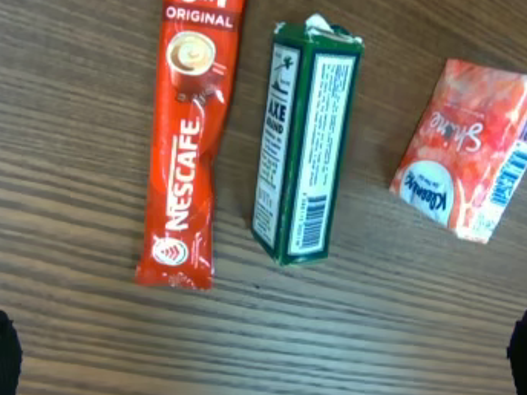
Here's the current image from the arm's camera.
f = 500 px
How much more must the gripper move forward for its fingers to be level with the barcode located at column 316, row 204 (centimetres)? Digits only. 10.7
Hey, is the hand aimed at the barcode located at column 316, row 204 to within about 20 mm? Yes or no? No
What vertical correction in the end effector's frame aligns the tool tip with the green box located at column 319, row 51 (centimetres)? up: 2.9
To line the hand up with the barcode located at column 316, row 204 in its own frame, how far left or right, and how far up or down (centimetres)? right: 2.0, down: 3.4
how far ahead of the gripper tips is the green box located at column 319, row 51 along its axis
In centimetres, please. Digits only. 11.1
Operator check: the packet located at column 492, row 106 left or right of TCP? right
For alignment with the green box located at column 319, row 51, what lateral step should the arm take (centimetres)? right: 1.9
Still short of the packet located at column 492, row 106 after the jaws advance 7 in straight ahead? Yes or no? No
